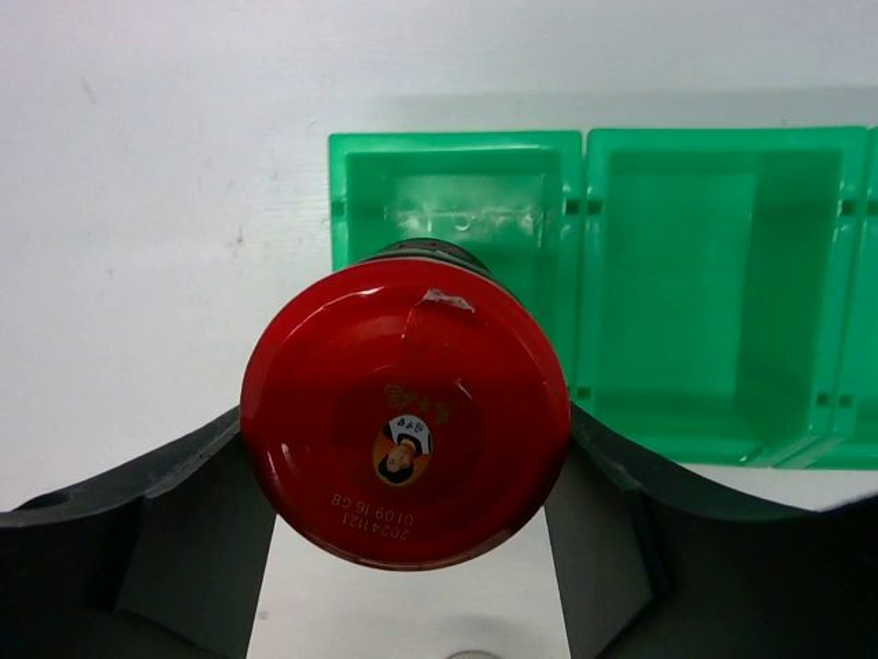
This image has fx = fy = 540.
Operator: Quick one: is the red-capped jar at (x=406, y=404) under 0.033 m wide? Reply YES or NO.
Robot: NO.
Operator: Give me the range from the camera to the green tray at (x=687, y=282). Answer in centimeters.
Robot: 31.9
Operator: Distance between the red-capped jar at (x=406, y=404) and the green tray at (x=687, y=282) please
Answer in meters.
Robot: 0.269
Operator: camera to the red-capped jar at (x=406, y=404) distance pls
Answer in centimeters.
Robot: 10.5
